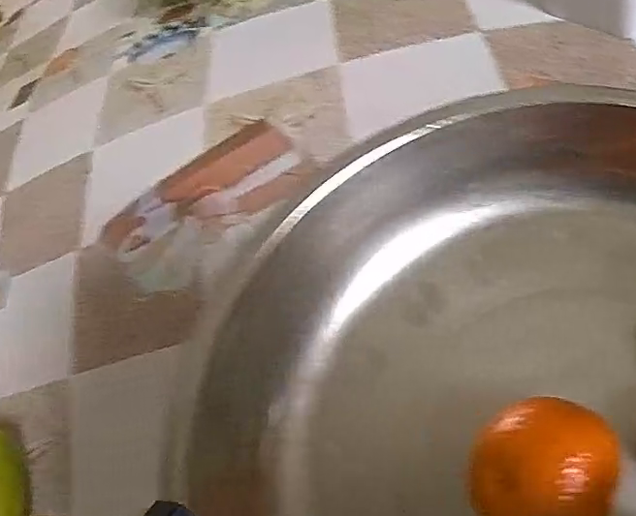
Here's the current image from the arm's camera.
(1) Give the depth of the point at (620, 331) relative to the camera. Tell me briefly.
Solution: About 16.4cm.
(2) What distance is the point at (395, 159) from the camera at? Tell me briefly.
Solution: Around 18.9cm.
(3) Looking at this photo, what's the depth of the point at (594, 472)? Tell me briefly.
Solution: That's 11.8cm.
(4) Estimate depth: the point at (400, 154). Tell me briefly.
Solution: Around 18.9cm.
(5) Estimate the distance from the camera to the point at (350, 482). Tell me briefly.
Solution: 16.8cm, roughly.
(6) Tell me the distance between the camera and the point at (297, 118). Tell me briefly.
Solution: Looks like 25.4cm.
